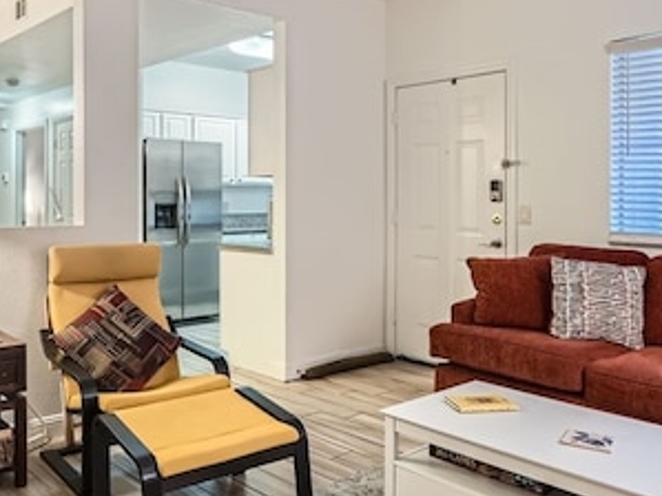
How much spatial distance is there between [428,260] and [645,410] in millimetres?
2201

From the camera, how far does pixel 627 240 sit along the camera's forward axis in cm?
404

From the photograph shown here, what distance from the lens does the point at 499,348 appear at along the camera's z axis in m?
3.50

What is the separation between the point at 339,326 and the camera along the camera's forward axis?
197 inches

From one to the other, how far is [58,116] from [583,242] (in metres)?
5.19

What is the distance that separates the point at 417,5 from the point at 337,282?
2.10 m

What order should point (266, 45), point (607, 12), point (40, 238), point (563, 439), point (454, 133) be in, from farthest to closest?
point (266, 45), point (454, 133), point (607, 12), point (40, 238), point (563, 439)

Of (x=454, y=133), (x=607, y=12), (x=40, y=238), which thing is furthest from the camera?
(x=454, y=133)

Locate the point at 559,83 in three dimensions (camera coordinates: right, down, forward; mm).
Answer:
(1399, -1024, 4244)

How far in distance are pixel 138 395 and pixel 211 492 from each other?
51 centimetres

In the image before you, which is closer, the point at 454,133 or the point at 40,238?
the point at 40,238

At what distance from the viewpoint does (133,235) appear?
3.73 meters

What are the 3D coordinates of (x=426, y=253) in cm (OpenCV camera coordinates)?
(68, 3, 500)

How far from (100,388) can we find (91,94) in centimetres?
156

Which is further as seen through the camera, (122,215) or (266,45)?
(266,45)

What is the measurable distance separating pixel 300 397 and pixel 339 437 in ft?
2.49

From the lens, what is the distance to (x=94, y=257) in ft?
10.9

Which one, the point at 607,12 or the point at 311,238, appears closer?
the point at 607,12

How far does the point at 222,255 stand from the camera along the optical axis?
5243mm

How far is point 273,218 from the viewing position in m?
4.75

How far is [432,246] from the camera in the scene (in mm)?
4952

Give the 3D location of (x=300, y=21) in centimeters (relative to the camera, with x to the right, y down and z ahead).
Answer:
(-22, -156, 461)

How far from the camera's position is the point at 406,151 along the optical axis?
510cm
